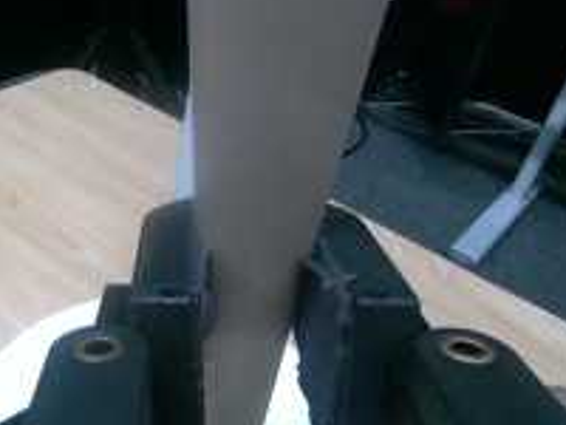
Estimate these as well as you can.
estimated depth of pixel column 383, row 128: 1954mm
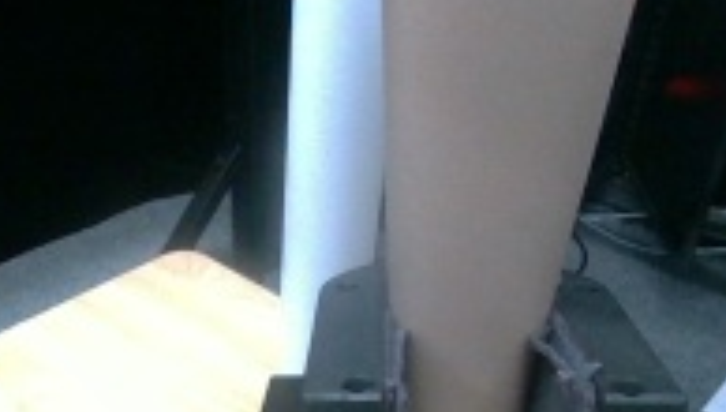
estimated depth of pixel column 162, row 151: 1827mm
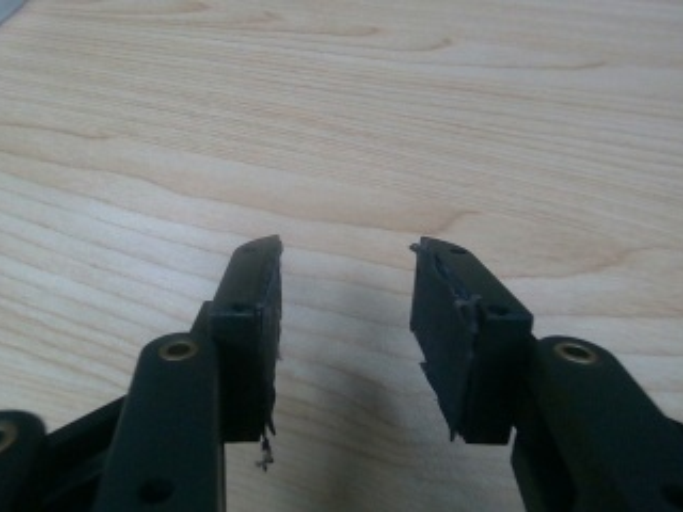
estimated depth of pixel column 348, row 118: 182mm
